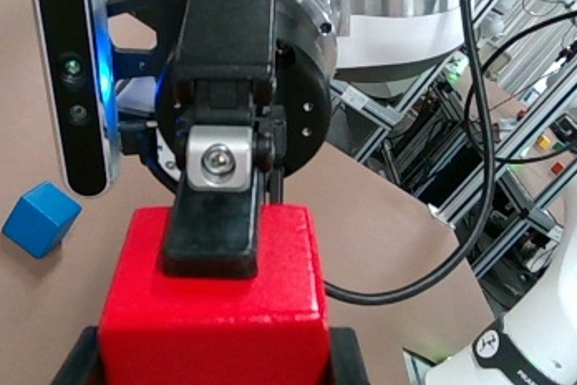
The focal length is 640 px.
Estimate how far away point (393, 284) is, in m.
1.100
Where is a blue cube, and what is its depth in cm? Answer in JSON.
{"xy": [43, 214], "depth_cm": 65.1}
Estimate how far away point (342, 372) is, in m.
0.134
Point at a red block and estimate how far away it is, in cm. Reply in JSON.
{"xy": [213, 360], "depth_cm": 13.5}
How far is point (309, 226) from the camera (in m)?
0.167
